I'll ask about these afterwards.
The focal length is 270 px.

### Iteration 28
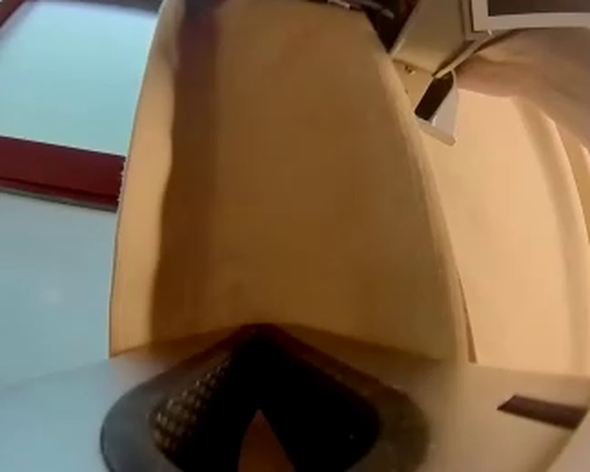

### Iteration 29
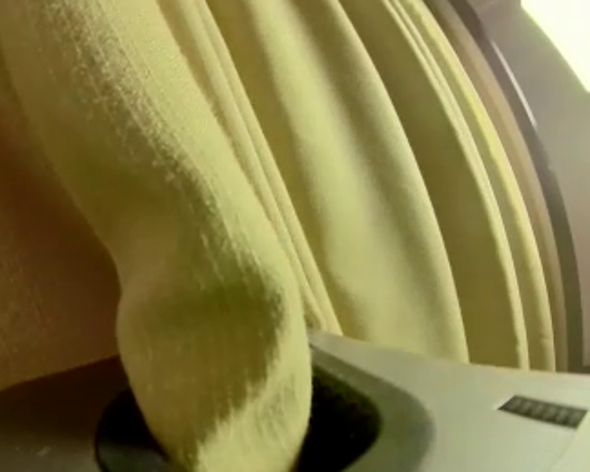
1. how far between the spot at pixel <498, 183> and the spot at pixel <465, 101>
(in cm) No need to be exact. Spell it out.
twenty-one centimetres
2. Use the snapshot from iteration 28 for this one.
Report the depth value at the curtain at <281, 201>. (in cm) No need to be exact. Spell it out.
twelve centimetres
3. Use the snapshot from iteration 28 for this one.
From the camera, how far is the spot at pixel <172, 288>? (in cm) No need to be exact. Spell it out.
eleven centimetres
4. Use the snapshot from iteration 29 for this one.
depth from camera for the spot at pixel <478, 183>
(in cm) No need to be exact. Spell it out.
thirty-five centimetres
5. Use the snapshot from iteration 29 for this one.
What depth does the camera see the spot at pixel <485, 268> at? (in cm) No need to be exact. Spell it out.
thirty-five centimetres
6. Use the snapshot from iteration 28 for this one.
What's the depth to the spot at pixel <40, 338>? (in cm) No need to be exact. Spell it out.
thirteen centimetres
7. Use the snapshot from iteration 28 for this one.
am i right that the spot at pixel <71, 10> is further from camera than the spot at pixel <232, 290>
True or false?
true
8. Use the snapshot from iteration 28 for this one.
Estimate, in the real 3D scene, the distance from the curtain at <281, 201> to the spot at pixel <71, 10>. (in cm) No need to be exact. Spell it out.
thirty-four centimetres
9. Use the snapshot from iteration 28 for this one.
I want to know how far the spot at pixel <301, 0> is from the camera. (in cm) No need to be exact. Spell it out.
twelve centimetres
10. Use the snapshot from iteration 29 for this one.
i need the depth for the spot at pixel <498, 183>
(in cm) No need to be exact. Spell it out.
fifty-six centimetres
